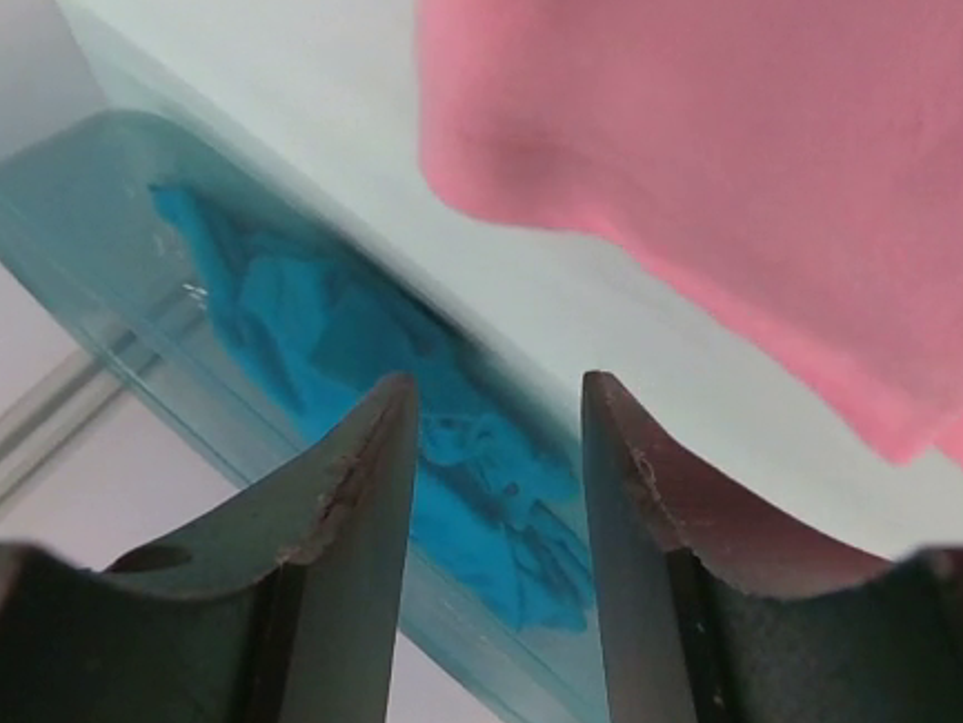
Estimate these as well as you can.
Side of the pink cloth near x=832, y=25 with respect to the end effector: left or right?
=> Right.
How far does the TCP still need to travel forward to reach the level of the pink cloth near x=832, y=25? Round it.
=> 2 centimetres in the pointing direction.
